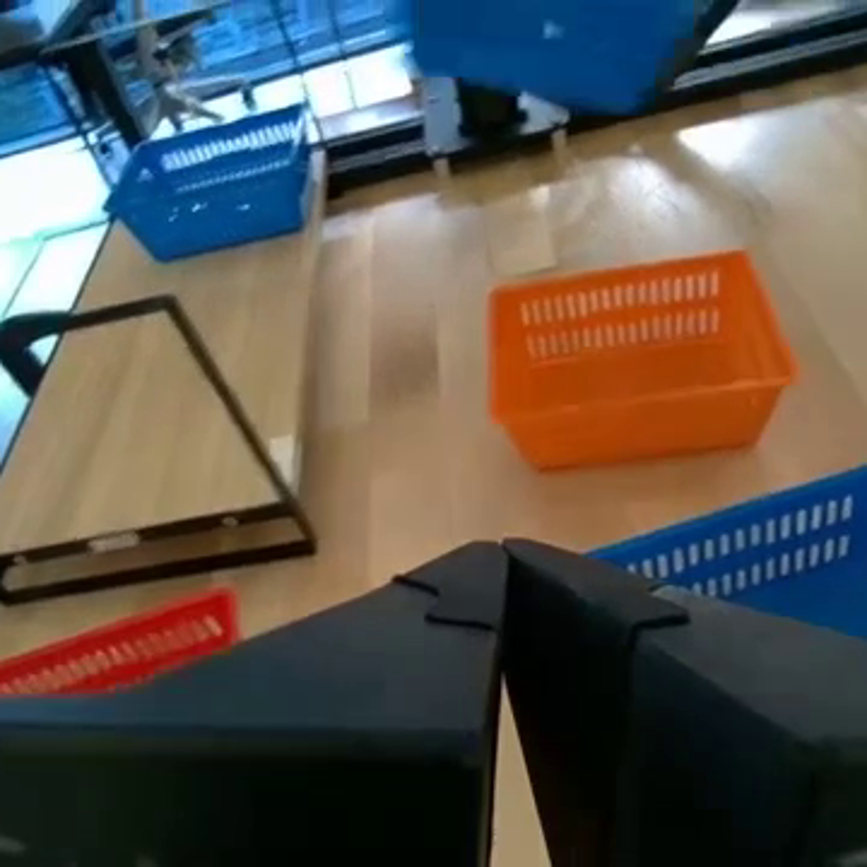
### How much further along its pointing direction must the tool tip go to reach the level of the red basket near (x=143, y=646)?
24.0 cm more.

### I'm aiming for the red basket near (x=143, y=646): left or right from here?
Left for the red basket near (x=143, y=646).

